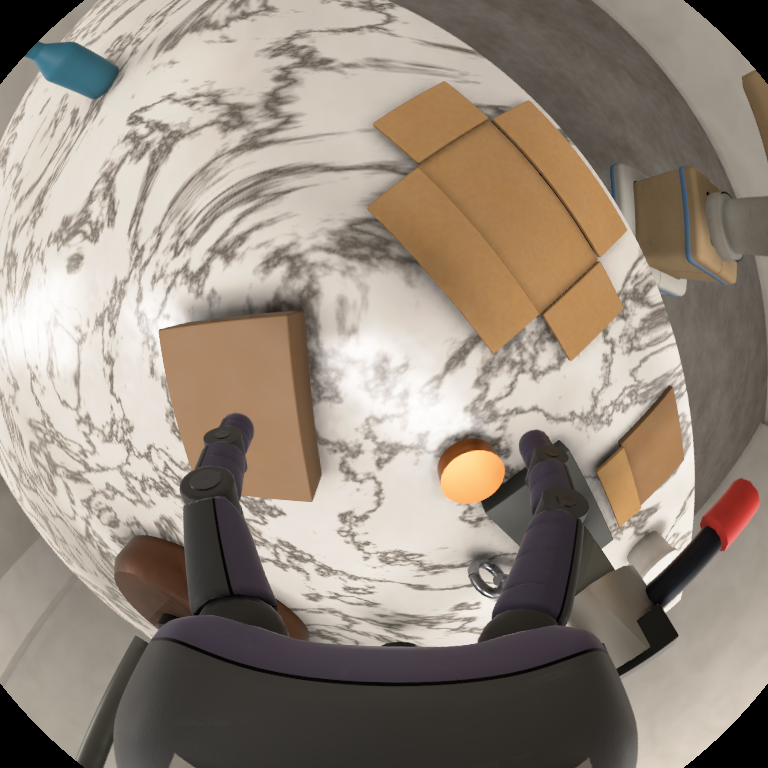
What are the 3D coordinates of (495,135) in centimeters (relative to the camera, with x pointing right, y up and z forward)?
(10.6, 23.6, 19.4)

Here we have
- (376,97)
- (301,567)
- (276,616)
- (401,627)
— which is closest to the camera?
(276,616)

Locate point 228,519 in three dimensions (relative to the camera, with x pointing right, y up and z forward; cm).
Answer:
(-4.2, -3.6, 6.5)

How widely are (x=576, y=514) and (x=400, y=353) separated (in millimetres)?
217

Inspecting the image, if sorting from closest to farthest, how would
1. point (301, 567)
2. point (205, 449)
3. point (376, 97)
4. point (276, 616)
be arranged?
point (276, 616) < point (205, 449) < point (376, 97) < point (301, 567)

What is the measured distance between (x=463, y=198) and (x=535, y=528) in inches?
10.05

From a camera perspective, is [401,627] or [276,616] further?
[401,627]

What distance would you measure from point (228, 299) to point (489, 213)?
26.2 cm

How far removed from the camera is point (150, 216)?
224 millimetres

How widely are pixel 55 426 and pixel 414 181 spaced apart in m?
0.758

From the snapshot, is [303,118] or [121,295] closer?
[303,118]

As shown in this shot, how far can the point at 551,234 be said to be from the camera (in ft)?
0.733

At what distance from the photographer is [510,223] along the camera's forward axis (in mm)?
223

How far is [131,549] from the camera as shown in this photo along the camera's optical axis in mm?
345

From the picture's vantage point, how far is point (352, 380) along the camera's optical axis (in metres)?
0.281

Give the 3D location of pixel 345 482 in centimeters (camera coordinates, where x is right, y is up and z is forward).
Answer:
(-4.4, -11.2, 31.9)

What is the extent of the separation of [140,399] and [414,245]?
0.380 meters

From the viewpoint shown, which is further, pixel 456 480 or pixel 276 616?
pixel 456 480

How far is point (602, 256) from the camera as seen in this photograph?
9.15 inches

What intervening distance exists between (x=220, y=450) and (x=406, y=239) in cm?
21.2

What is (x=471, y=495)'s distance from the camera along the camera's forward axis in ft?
0.959

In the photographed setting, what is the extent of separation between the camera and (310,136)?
20.6 centimetres

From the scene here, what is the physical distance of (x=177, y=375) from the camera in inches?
9.06
